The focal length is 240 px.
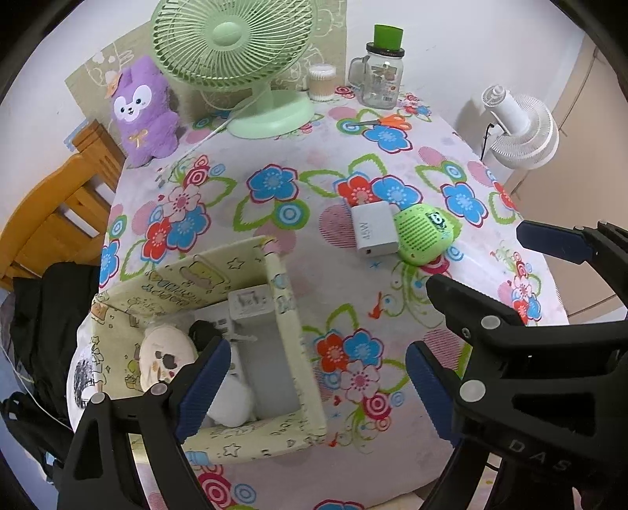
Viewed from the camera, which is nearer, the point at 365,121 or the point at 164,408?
the point at 164,408

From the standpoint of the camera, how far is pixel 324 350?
0.238m

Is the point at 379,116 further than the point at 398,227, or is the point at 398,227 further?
the point at 379,116

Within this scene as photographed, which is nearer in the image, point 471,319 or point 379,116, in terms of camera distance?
point 471,319

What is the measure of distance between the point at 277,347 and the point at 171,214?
25.8 cm

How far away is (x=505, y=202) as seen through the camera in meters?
0.308

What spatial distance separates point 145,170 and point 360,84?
47.2cm

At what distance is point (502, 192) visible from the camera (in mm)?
318

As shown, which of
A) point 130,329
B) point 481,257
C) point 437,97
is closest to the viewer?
point 130,329

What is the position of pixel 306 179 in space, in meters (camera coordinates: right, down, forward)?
(-0.013, -0.134, 0.323)

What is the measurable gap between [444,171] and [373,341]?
297 mm

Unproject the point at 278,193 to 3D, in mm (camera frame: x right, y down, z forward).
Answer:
(-52, -110, 315)

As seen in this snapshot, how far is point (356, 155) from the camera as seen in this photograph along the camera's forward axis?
0.340 meters

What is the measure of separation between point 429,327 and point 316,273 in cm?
14.0

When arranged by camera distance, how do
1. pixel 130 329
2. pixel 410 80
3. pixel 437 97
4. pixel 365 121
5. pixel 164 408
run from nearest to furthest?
pixel 164 408 → pixel 130 329 → pixel 365 121 → pixel 410 80 → pixel 437 97

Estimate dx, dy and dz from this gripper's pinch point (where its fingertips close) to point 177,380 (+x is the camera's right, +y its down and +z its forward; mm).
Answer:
(-53, 6, -55)

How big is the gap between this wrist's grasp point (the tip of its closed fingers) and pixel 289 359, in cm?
3.1

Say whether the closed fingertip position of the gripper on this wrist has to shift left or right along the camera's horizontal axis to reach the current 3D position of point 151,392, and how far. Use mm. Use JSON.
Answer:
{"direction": "left", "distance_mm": 62}

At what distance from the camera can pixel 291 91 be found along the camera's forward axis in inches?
15.64

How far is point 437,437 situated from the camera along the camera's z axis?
0.641ft

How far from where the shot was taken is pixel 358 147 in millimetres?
348

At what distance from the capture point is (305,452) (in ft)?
0.648

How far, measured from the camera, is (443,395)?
65 mm

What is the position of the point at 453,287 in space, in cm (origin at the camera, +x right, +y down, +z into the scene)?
(5.8, 0.6, 9.0)

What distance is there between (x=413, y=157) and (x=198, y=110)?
1.512 ft

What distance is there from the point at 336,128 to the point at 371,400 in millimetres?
417

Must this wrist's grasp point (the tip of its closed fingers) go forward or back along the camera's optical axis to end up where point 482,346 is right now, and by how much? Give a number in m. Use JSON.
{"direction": "back", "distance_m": 0.067}
